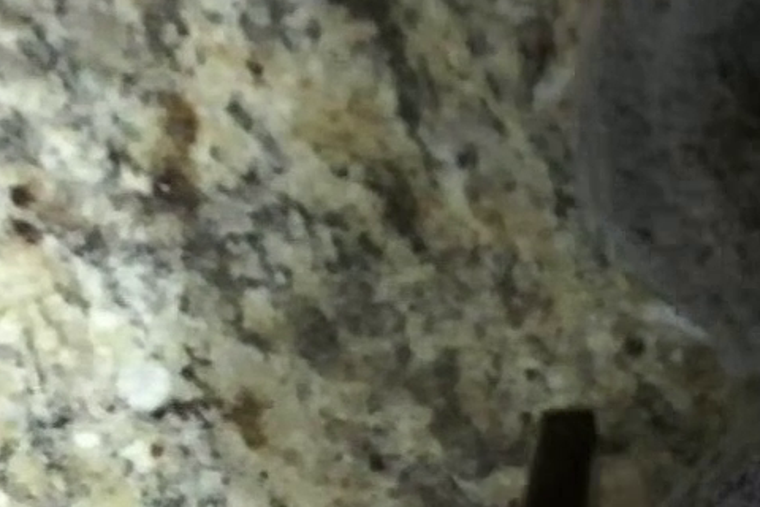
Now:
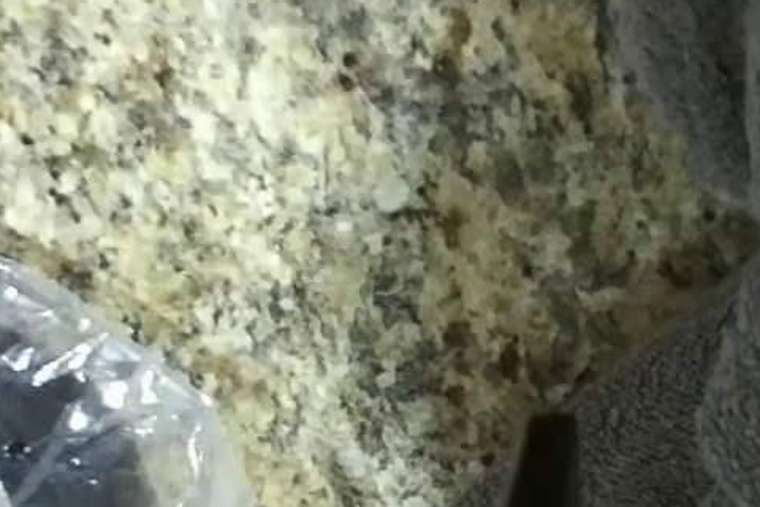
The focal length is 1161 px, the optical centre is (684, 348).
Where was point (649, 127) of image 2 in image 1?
[514, 228]
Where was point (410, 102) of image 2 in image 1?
[134, 246]
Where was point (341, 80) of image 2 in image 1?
[18, 228]
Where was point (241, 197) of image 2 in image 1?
out of view
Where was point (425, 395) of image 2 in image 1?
out of view
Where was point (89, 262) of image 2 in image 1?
out of view
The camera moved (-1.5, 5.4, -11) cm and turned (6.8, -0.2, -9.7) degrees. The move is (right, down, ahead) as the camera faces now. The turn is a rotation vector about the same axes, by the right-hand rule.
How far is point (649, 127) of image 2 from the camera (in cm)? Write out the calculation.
Same point in image 1: (514, 228)
Lens distortion: small
Without the rotation = (514, 228) rotated by (-6.8, 0.2, 9.7) degrees = (530, 339)
Shift in y = 339 - 127 = 212 px
Pixels from centre = 339 - 348 = -9 px
Depth = (focal length × move down - pixels from centre × move ahead) / shift = (1161 × 5.4 - (-9) × (-11)) / 212 = (6269.4 - 99) / 212 = 6170.4 / 212 = 29.1 cm
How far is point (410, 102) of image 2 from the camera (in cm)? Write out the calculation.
Same point in image 1: (134, 246)
Lens distortion: small
Without the rotation = (134, 246) rotated by (-6.8, 0.2, 9.7) degrees = (157, 294)
Shift in x = 157 - 410 = -253 px
Pixels from centre = 157 - 684 = -527 px
Depth = (focal length × move right - pixels from centre × move ahead) / shift = (1161 × (-1.5) - (-527) × (-11)) / (-253) = (-1741.5 - 5797) / (-253) = -7538.5 / (-253) = 29.8 cm
